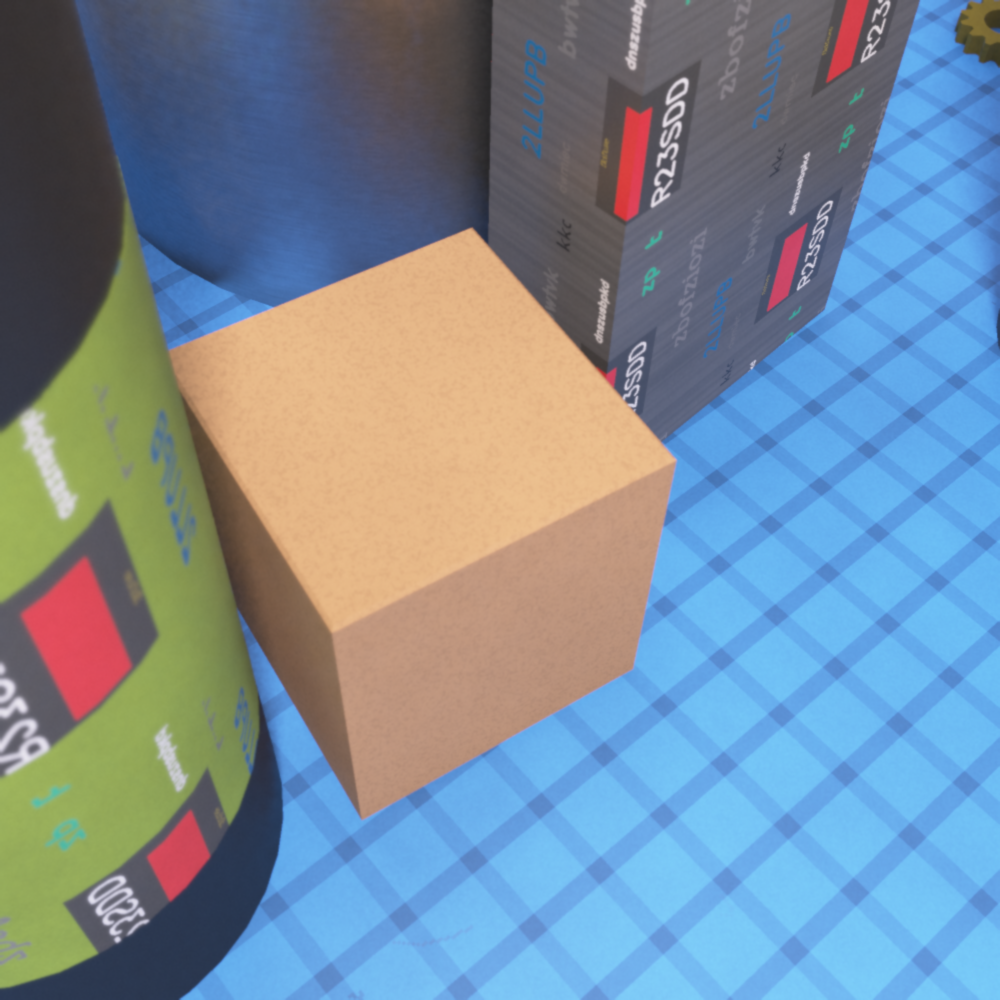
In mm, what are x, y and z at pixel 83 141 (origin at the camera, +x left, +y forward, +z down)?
(41, 128, -35)

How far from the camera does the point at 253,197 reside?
1.053 ft

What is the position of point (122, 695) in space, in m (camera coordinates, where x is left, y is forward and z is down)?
(0.049, 0.170, 0.025)

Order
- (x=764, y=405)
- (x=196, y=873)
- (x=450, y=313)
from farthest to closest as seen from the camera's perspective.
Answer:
(x=764, y=405) > (x=450, y=313) > (x=196, y=873)

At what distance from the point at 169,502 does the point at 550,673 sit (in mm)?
117

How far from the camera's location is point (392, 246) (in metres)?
0.327

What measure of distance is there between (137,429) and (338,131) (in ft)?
0.542

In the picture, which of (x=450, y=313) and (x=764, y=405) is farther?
(x=764, y=405)

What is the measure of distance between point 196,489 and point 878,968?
16.2 cm

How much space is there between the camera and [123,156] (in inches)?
13.47

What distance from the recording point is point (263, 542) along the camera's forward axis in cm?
22.7

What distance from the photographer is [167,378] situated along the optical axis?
164 millimetres

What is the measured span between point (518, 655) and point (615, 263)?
0.256 ft

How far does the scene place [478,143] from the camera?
304 mm

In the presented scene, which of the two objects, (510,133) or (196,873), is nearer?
(196,873)

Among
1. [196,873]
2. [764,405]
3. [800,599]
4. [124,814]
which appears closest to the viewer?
[124,814]

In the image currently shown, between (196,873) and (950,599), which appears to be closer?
(196,873)

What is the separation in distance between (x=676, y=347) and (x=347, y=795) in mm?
122

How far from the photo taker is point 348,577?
21.2cm

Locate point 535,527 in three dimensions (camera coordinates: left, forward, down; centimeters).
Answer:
(-0.6, 21.9, 0.5)

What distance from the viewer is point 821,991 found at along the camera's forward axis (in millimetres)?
249

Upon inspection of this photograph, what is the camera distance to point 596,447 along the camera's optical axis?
9.02 inches

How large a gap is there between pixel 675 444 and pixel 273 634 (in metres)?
0.117
